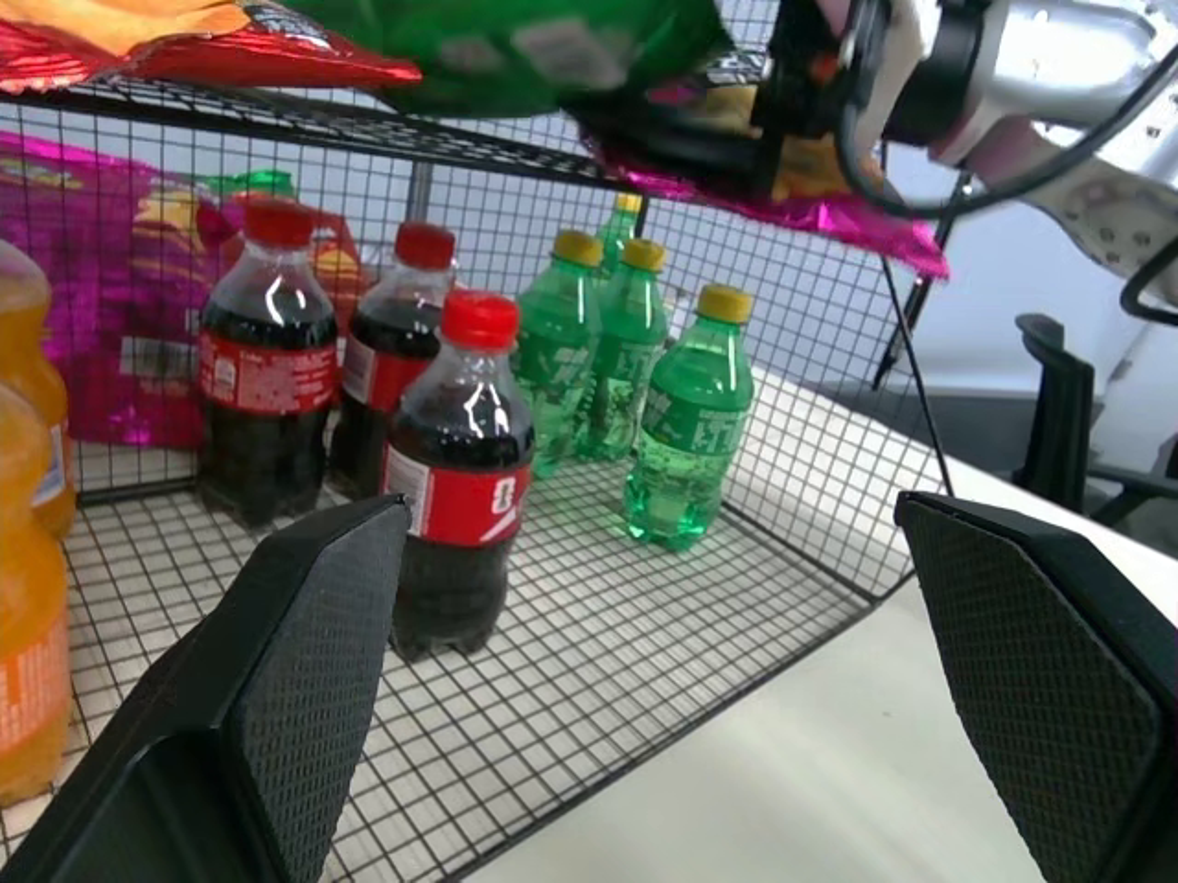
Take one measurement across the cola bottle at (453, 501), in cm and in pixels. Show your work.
Physical span ≈ 14.8 cm
Opposite edges: (439, 646), (475, 292)
Span in the image = sqrt((475 - 439)^2 + (646 - 292)^2) = 356 px
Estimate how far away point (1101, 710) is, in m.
0.06
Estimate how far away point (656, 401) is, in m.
0.41
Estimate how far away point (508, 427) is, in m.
0.28
